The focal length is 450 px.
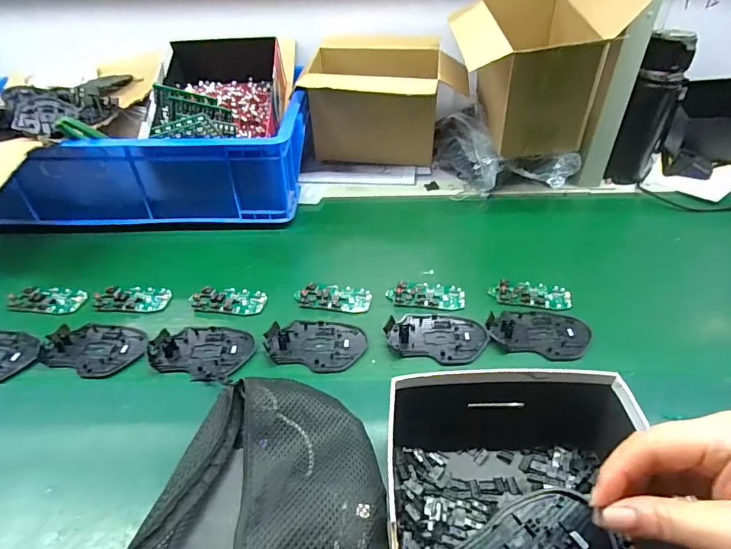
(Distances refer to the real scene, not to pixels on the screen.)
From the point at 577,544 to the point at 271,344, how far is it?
0.36 m

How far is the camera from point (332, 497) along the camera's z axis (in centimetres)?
35.1

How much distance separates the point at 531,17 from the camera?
0.78m

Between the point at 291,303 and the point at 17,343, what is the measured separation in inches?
12.74

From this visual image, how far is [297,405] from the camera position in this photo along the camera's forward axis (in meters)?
0.41

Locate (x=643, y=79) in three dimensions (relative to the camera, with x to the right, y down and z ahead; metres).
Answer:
(0.436, -0.306, 0.705)

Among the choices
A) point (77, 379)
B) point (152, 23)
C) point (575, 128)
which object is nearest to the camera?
point (77, 379)

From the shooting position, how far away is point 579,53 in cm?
59.9

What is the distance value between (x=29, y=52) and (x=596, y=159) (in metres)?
1.11

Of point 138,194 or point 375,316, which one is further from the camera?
point 138,194

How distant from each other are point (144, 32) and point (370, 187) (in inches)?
29.88

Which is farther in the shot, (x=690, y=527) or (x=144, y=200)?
(x=144, y=200)

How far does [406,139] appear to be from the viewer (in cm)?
80.8

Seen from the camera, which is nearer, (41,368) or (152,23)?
(41,368)

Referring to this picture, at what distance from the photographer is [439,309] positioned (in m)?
0.56

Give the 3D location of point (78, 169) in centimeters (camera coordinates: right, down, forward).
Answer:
(-41.5, -15.1, 64.9)

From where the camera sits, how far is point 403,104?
735 mm

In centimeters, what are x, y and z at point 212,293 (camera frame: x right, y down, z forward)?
(-20.0, 2.5, 58.6)

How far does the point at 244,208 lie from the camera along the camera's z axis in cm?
70.0

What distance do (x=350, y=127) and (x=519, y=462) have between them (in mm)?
590

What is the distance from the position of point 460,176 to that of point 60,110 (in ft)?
2.14

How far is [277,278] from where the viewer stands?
0.63 metres

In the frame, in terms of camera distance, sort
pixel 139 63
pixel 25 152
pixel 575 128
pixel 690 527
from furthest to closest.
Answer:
pixel 139 63 > pixel 575 128 > pixel 25 152 > pixel 690 527
